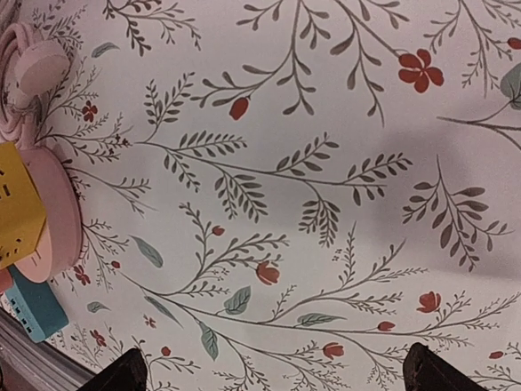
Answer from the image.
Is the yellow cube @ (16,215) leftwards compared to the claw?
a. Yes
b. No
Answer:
a
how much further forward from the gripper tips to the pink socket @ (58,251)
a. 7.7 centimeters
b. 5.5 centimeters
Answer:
a
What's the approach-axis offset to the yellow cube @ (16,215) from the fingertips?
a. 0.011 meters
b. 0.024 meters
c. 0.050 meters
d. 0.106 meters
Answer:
c
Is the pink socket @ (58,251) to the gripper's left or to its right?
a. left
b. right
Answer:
a
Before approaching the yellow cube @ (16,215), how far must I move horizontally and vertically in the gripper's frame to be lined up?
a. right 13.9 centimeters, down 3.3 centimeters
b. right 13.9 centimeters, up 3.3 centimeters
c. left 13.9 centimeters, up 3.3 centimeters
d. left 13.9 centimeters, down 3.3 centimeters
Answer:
c
